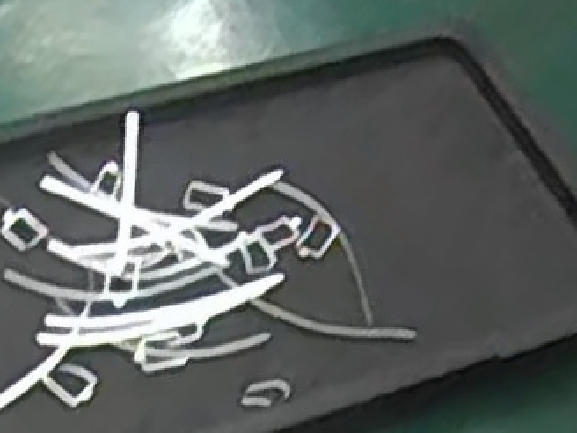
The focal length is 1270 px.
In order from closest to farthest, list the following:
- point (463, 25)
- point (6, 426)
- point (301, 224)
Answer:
1. point (6, 426)
2. point (301, 224)
3. point (463, 25)

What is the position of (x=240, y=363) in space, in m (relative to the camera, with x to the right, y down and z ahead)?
(-0.015, 0.047, 0.405)

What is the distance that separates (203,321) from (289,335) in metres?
0.029

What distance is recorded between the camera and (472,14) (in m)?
0.519

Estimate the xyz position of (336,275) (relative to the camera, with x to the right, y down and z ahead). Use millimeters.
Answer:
(16, 20, 430)

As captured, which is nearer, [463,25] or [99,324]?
[99,324]

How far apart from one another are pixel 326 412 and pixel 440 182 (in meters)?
0.109

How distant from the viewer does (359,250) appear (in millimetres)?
438

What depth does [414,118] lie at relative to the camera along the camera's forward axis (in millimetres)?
476

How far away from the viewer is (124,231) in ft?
1.442

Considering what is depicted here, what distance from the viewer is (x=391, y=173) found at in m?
0.464

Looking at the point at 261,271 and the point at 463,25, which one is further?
the point at 463,25

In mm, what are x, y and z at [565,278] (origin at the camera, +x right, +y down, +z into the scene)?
(93, 21, 422)

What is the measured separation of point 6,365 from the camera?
40.3 cm

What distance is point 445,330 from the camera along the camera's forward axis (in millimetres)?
412

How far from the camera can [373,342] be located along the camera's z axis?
410mm

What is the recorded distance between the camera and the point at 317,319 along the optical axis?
41.4 centimetres

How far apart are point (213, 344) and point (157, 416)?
0.031m

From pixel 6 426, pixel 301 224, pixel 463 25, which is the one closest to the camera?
pixel 6 426

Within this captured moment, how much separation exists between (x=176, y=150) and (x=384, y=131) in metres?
0.077

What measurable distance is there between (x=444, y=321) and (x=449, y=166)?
74 mm

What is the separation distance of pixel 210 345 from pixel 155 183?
7.1 centimetres

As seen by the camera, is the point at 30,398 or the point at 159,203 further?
the point at 159,203
